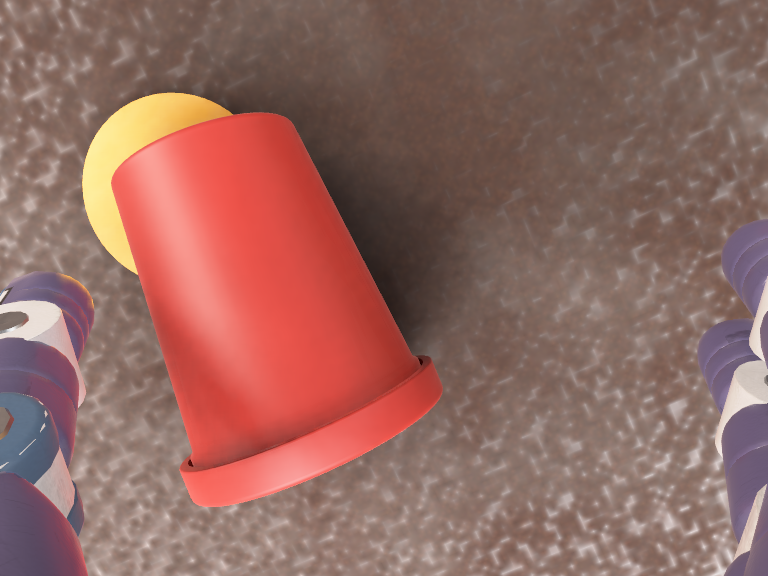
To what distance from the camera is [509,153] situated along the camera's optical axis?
0.575ft

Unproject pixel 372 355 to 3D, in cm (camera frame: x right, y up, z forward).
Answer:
(-0.3, -1.5, 13.4)

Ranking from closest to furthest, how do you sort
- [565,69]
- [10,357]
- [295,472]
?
[10,357]
[295,472]
[565,69]

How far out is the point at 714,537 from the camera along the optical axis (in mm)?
195

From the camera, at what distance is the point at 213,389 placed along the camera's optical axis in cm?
12.8

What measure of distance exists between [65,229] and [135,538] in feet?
0.34

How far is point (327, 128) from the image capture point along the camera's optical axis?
17.5 cm

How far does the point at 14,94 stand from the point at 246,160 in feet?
0.31

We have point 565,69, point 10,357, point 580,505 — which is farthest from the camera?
point 580,505

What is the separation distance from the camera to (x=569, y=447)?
19.1cm

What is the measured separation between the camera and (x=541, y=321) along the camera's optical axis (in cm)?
18.4

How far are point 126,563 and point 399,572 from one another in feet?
0.30

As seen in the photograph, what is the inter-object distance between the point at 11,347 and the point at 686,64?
18.1 centimetres

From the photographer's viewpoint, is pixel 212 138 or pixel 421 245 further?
pixel 421 245

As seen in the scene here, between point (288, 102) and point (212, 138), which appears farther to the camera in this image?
point (288, 102)

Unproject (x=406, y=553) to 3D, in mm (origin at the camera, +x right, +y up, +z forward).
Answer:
(8, -89, 198)

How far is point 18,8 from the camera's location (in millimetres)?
170

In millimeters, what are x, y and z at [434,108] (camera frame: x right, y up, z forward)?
(15, 52, 173)

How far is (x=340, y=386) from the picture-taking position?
127mm

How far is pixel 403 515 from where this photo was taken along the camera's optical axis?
0.642ft

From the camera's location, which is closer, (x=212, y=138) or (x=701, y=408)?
(x=212, y=138)

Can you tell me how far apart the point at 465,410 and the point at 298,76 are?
0.11m

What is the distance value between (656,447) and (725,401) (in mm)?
84
